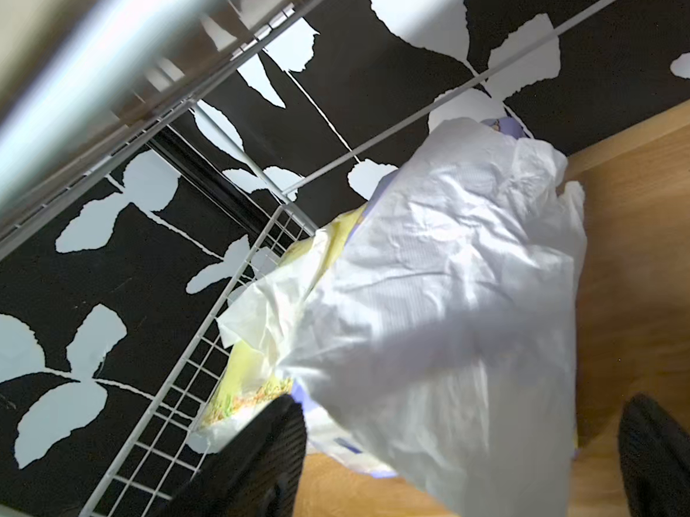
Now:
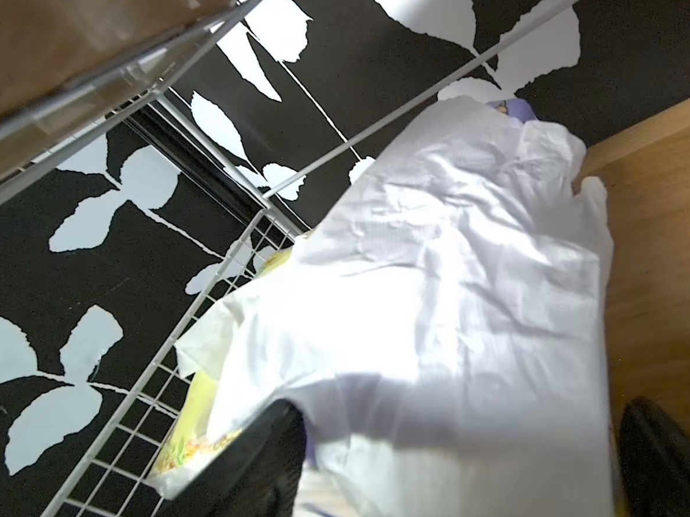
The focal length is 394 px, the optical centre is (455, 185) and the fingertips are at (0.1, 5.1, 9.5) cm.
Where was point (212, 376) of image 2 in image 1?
[253, 346]
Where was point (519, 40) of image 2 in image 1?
[512, 64]
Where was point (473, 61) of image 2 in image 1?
[472, 81]
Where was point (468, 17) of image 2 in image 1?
[463, 34]
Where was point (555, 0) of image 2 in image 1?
[542, 27]
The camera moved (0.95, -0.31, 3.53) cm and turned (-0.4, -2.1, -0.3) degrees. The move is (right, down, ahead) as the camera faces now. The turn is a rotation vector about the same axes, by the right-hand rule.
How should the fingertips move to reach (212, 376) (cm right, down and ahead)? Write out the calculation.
Same point in image 1: (253, 346)
Lens distortion: small
Without the rotation = (253, 346) rotated by (0.4, 2.1, 0.3) degrees = (271, 339)
Parallax in x = 271 - 212 = 59 px
Pixels from centre = 271 - 455 = -184 px
Depth = (focal length * move right - pixels from centre * move ahead) / parallax = (394 * 0.95 - (-184) * 3.53) / 59 = (374.3 - (-649.52)) / 59 = 1023.82 / 59 = 17.4 cm
Right of the camera: about -10.8 cm
Down from the camera: about 7.9 cm
Offset = (right, down, depth) - fingertips = (-10.8, 7.9, 17.4) - (0.1, 5.1, 9.5) = (-10.9, 2.8, 7.9) cm
Between the fingers? no
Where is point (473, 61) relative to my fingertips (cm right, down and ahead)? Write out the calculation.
Same point in image 1: (472, 81)
Lens distortion: small, but non-square pixels can throw off triangulation
Depth by eye: about 30.5 cm
Right of the camera: about 1.4 cm
Down from the camera: about -8.9 cm
Offset = (right, down, depth) - fingertips = (1.4, -8.9, 30.5) - (0.1, 5.1, 9.5) = (1.3, -14.0, 21.0) cm
Between the fingers? no
